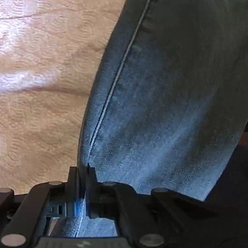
Quick sanity check: the dark jeans located at (176, 65) more than 270 millimetres out from the camera? Answer: nope
What's the camera depth reading for the point at (171, 64)? Give it in millimeters. No need to be exact. Answer: 201 millimetres
How far away does the point at (168, 117) sit from the point where this was shot? Give it in millimeters. No need to be exact. Answer: 202 millimetres
Quick check: how far is the point at (56, 129) from the point at (145, 96)? Give it in millimeters. No need to be exact. Answer: 82 millimetres
Would the point at (45, 7) be more than 500 millimetres from the camera in this shot? Answer: nope
How far is the point at (122, 21) from me, looking through this camera? Give it in millimeters. No need to be exact. Answer: 186 millimetres
